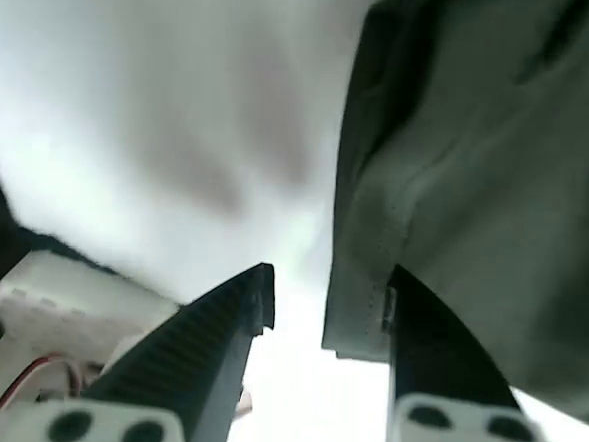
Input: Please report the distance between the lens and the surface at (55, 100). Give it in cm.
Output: 12.4 cm
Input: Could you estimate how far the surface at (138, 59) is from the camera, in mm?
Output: 111 mm
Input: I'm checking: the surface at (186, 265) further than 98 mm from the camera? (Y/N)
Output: Y
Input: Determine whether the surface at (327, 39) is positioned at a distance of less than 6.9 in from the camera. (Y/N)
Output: Y
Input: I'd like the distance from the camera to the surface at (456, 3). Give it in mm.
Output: 92 mm
